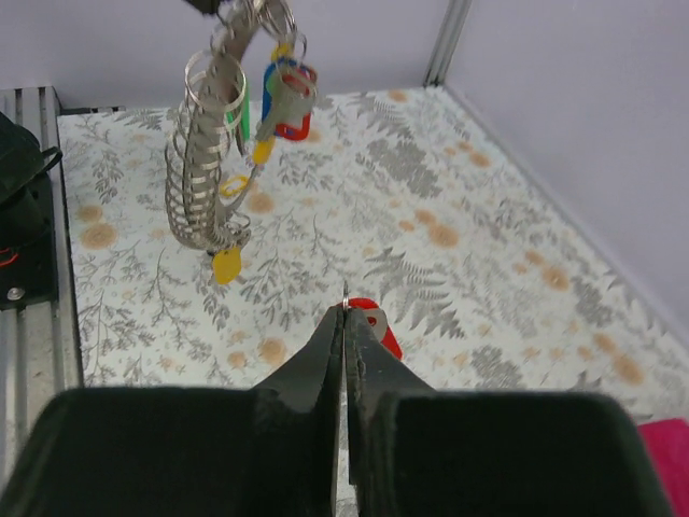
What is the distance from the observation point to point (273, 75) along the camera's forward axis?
0.634ft

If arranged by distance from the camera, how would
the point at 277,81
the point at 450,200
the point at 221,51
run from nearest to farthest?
the point at 221,51 → the point at 277,81 → the point at 450,200

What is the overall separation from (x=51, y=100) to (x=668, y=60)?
87.3 centimetres

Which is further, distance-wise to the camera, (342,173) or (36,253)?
(342,173)

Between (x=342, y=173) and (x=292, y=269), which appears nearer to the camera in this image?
(x=292, y=269)

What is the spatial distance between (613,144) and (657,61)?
11.7 cm

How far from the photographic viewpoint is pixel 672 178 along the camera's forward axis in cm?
56.7

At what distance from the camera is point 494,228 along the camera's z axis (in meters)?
0.65

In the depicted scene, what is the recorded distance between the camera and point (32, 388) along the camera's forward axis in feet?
1.27

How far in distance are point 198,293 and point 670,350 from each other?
2.019ft

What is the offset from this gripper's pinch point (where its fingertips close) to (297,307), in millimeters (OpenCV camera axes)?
(-58, 33, 344)

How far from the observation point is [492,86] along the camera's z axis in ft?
2.66

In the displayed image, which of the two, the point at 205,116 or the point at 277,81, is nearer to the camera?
the point at 205,116

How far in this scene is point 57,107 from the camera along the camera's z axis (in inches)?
25.62

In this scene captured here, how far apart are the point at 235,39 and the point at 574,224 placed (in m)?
0.67

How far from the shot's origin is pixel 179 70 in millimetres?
712

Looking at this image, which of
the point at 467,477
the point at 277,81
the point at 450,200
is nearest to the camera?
the point at 467,477

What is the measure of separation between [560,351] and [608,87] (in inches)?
15.67

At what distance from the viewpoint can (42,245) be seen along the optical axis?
1.537 ft

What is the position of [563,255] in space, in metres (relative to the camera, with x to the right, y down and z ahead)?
(0.328, -0.011, 0.638)

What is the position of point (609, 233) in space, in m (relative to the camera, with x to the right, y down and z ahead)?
(0.415, -0.048, 0.663)

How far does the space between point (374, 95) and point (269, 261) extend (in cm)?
45.8

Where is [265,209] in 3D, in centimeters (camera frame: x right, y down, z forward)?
(-11.4, -7.4, 57.9)

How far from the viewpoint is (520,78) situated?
747 millimetres

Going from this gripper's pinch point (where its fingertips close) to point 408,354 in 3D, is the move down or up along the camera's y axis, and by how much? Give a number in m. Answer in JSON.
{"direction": "down", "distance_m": 0.086}

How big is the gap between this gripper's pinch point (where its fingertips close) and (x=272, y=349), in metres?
0.33

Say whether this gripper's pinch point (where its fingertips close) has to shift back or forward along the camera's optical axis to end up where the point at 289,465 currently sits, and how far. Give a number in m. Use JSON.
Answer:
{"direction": "back", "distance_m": 0.107}
